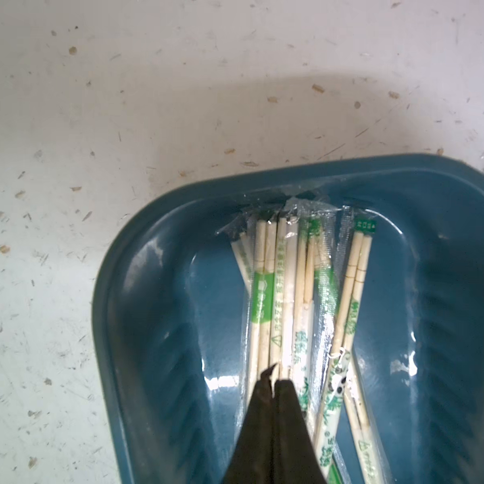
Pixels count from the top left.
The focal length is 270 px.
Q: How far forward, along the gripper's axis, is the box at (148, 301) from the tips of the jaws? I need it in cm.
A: 3.3
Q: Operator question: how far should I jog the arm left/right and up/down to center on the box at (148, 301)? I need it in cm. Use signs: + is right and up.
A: [-5.6, 1.1]
